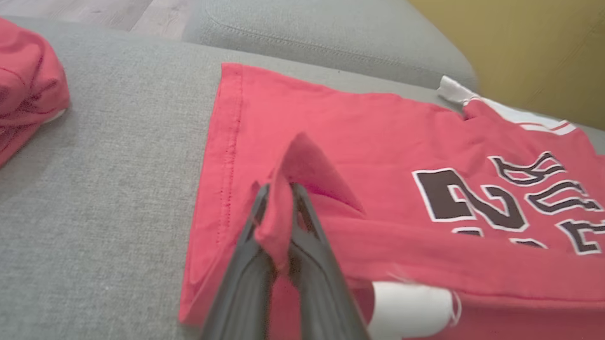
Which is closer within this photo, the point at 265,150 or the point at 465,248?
the point at 465,248

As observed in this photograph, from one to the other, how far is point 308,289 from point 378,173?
0.509 feet

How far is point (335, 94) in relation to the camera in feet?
0.941

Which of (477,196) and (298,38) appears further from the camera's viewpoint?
(298,38)

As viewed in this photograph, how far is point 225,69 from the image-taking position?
25.8 centimetres

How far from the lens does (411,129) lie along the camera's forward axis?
0.266 meters

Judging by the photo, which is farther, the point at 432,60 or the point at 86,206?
the point at 432,60

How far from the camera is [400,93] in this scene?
0.347 m

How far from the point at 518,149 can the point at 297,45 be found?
343 mm

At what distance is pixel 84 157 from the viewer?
16.4cm

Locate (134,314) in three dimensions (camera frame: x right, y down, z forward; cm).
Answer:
(-6.8, 5.8, 12.0)

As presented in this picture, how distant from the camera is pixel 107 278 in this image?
126 millimetres

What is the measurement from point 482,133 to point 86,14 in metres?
1.307

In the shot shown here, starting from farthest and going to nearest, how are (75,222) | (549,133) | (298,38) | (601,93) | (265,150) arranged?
(601,93) > (298,38) > (549,133) > (265,150) > (75,222)

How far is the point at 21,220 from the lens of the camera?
0.131 m

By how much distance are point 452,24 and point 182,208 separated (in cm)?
83.6

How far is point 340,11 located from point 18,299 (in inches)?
23.38

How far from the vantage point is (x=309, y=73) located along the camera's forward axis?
32.9 centimetres

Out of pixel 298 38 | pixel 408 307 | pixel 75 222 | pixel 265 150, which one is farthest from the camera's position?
pixel 298 38

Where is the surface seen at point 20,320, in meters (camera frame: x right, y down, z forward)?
(-0.107, 0.057, 0.107)

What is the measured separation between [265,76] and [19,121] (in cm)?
17.5

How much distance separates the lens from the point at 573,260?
13.1cm

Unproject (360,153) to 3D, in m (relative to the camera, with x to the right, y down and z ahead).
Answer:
(0.042, -0.012, 0.228)
